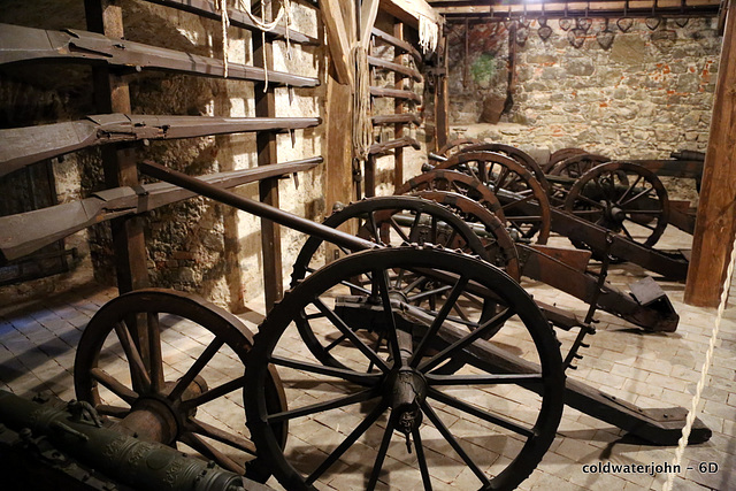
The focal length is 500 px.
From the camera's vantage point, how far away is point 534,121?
30.5 feet

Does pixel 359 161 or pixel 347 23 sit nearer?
pixel 347 23

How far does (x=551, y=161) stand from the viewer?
7465mm

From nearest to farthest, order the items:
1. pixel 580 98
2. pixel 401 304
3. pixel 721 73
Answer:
pixel 401 304, pixel 721 73, pixel 580 98

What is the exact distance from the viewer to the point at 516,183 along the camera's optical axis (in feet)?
21.5

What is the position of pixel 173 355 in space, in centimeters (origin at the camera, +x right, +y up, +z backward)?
(-133, -75, -340)

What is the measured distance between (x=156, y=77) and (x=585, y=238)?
153 inches

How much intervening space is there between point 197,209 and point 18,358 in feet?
5.17

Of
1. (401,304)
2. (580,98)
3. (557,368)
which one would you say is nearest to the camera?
(557,368)

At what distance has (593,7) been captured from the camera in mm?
8297

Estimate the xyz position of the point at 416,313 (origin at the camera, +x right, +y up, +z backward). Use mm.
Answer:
(222, -308, -2268)

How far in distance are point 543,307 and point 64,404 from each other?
253 centimetres

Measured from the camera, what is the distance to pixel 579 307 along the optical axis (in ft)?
14.3

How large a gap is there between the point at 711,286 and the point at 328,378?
3.46 meters

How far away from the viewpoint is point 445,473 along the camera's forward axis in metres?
2.29

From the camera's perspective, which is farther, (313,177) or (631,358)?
(313,177)

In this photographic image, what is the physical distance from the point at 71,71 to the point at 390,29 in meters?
4.61

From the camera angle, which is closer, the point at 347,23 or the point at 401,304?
the point at 401,304

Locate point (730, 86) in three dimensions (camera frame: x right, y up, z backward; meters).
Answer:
(2.92, 1.28, -4.01)

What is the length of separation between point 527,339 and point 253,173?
2.34 meters

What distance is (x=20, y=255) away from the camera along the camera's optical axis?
1.75 metres

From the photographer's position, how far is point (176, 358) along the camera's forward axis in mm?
3369

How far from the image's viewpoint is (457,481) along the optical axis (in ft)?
7.35
